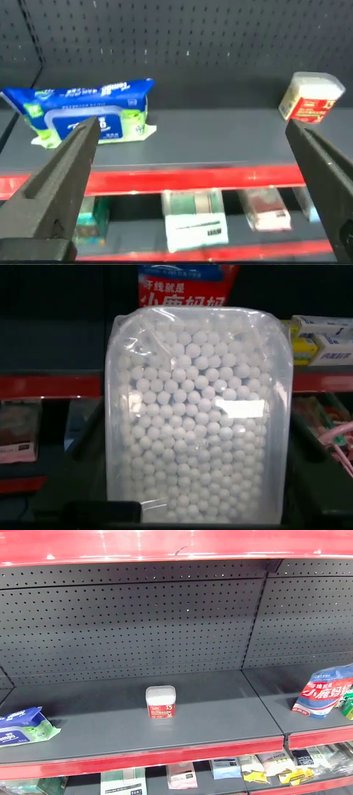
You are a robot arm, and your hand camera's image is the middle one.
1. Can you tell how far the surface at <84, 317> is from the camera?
About 19.1 in.
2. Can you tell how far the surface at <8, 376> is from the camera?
About 14.3 in.
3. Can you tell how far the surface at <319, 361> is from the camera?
About 19.9 in.
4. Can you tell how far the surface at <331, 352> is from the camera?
About 19.4 in.
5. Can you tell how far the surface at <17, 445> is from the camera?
About 26.6 in.
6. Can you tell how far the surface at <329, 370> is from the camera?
About 20.2 in.
